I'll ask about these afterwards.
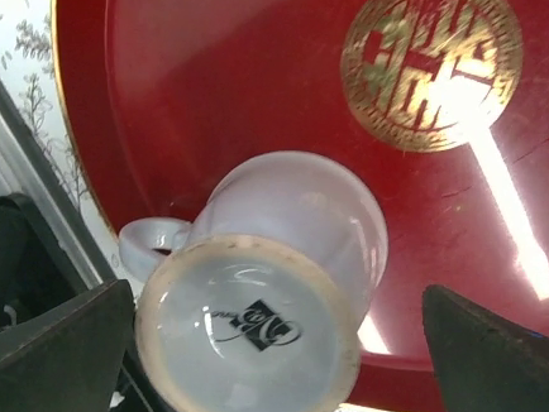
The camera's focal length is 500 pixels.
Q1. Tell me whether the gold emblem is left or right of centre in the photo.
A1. right

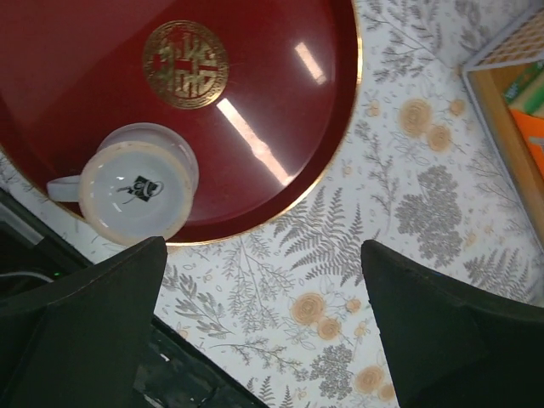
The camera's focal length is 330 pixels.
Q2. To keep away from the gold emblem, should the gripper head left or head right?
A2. right

